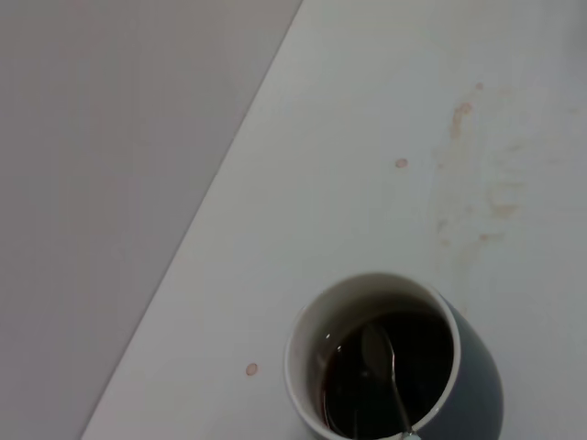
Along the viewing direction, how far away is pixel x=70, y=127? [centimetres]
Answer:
Somewhere near 36.7 cm.
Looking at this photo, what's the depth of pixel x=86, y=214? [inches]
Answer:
Pixel x=86, y=214 sits about 15.2 in away.
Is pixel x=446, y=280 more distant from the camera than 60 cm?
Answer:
nope
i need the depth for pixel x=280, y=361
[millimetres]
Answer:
372 mm.
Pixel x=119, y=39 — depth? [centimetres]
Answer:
It's roughly 39.2 cm from the lens.
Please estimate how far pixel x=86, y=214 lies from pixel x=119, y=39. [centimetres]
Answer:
About 12.4 cm apart.
